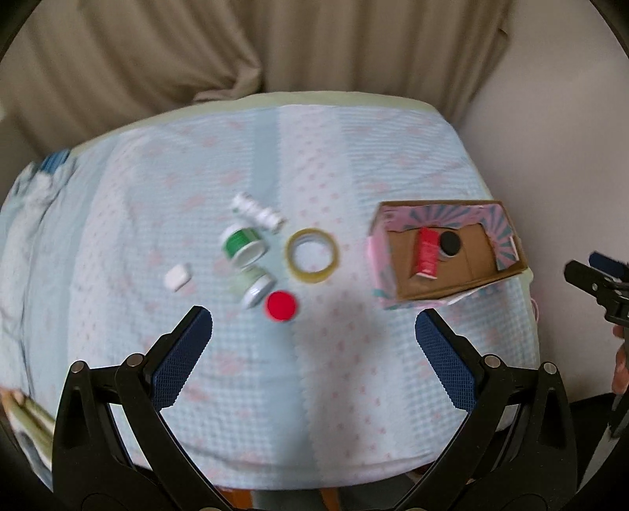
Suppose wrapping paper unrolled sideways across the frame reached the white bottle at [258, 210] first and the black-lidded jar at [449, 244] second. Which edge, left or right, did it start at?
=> left
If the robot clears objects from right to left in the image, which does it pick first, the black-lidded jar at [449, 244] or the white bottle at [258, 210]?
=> the black-lidded jar
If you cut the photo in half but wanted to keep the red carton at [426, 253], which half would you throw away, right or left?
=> left
